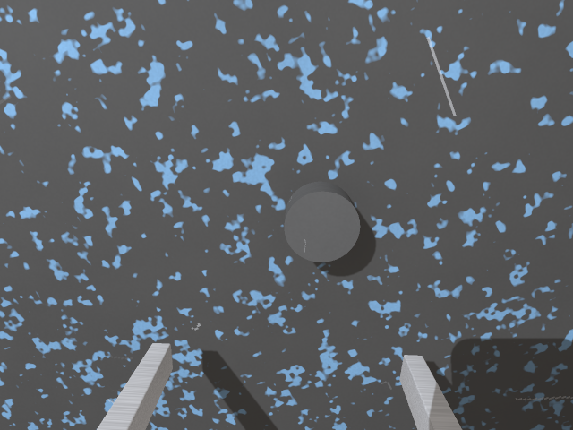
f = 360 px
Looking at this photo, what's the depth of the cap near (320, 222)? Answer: ~3.9 inches
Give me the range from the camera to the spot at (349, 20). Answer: ~3.6 inches
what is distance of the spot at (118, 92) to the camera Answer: ~3.9 inches
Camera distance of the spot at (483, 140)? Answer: ~4.0 inches
